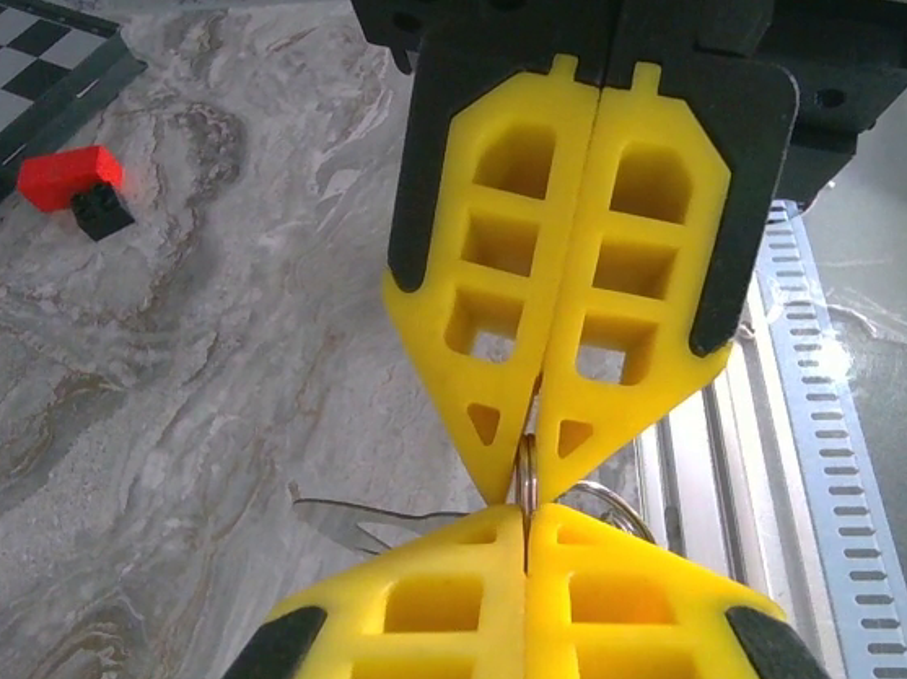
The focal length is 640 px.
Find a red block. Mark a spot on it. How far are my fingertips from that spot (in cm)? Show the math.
Where the fingertips would meet: at (523, 544), depth ≈ 9.3 cm
Red block: at (56, 176), depth ≈ 46.8 cm
Forward = object depth − fingertip depth = 46.8 − 9.3 = 37.5 cm
Right of the fingertips ≈ -34.0 cm
Down from the fingertips ≈ -12.9 cm
Straight-line distance = √(forward² + right² + down²) = √(37.5² + (-34.0)² + (-12.9)²) = 52.2 cm
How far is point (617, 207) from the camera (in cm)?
9.8
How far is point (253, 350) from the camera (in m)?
0.42
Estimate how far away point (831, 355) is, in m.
0.39
